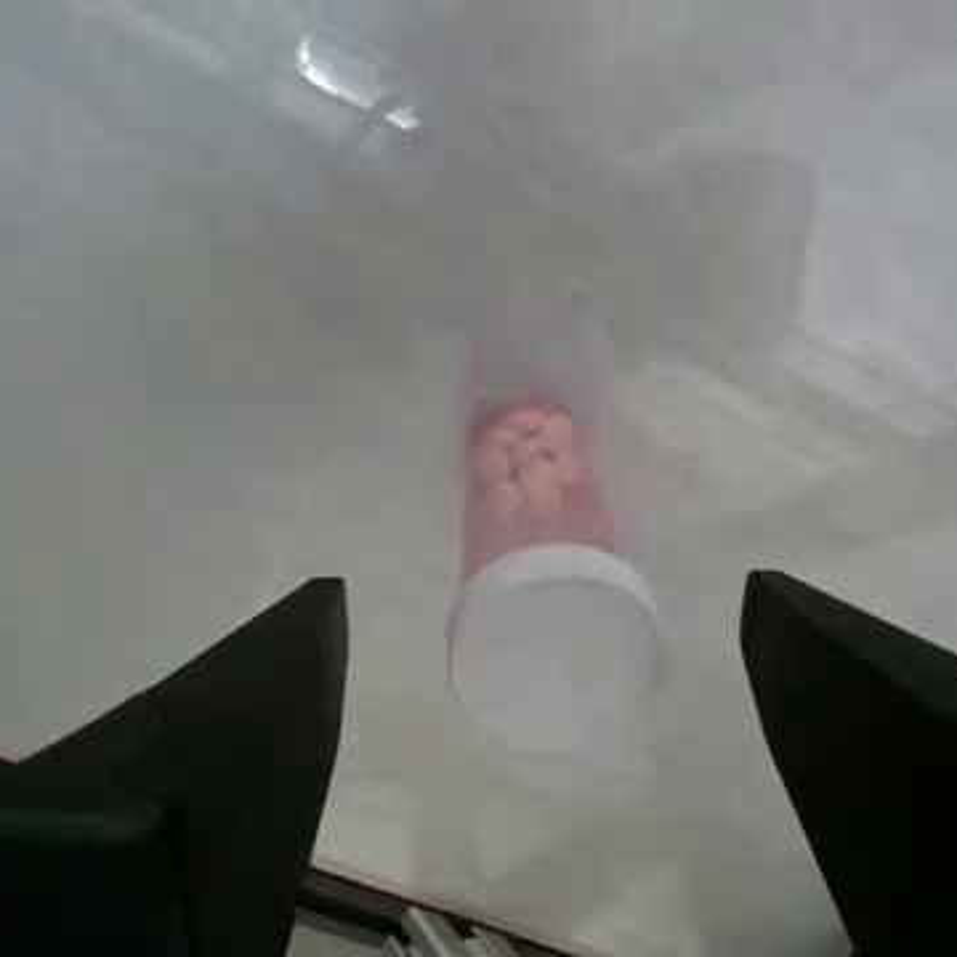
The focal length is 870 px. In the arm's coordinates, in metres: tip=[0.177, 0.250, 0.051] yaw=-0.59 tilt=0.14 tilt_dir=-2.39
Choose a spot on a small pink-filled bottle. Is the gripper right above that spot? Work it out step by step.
Small pink-filled bottle: pixel (554, 615)
Where the gripper would land: (565, 622)
Error right in the picture ≈ -0.002 m
Error up in the picture ≈ 0.002 m
Picture right, in the arm's axes = (cos(yaw), sin(yaw)) = (cos(-0.59), sin(-0.59)) = (0.831, -0.556)
Picture up, in the arm's axes = (-sin(yaw), cos(yaw)) = (0.556, 0.831)
Move = error right × picture right + error up × picture up = -0.002 × (0.831, -0.556) + 0.002 × (0.556, 0.831) = (-0.001, 0.003) m
Target = tip + move = (0.177, 0.250) + (-0.001, 0.003) = (0.176, 0.253) m
Distance to move = √((-0.001)² + 0.003²) = 0.003 m
Lined up (within 0.02 m)? 0.003 < 0.02, so yes
